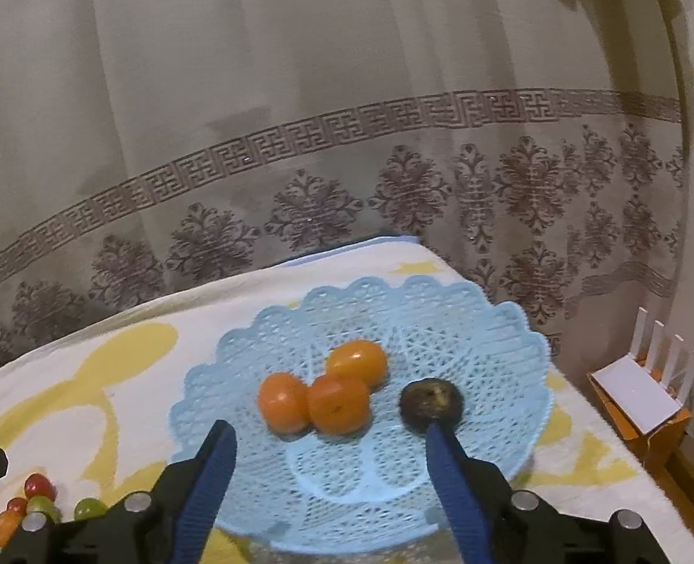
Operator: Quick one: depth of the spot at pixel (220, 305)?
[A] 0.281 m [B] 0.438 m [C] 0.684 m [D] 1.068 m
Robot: [B]
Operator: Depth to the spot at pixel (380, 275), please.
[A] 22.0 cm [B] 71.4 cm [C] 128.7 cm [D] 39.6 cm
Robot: [D]
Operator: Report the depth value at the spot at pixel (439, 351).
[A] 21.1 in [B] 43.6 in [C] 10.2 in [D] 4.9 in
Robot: [C]
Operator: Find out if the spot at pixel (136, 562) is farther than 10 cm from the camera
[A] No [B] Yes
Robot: [A]
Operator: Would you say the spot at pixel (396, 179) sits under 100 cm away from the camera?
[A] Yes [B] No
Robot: [A]
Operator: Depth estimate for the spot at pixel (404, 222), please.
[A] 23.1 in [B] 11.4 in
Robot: [A]
